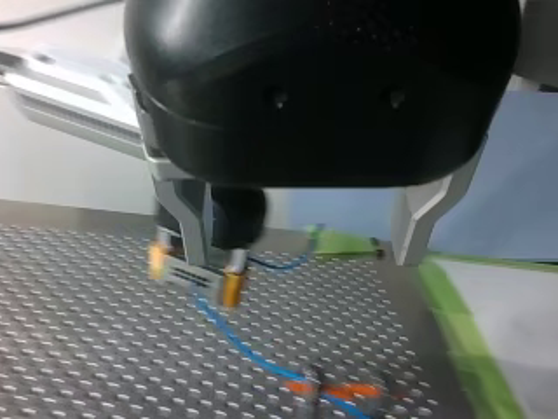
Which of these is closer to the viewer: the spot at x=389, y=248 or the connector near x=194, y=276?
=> connector near x=194, y=276
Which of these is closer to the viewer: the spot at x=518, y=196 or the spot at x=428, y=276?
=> spot at x=428, y=276
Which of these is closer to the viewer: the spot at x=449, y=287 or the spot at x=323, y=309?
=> spot at x=323, y=309
